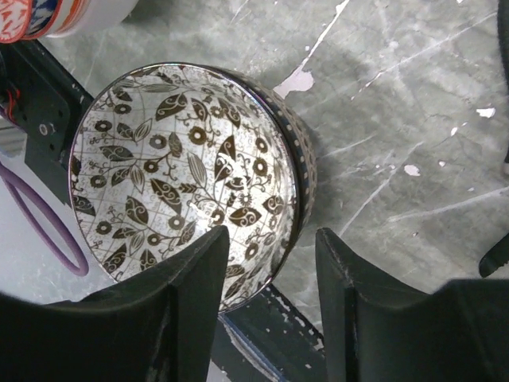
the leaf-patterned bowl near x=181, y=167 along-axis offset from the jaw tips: 6 cm
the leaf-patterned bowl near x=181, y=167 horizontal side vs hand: left
